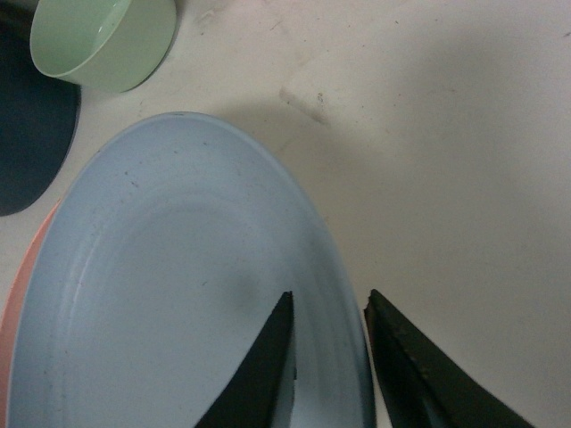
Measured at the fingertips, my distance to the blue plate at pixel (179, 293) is 0.079m.
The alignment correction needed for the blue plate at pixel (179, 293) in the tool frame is 0.055m to the left and 0.037m down.
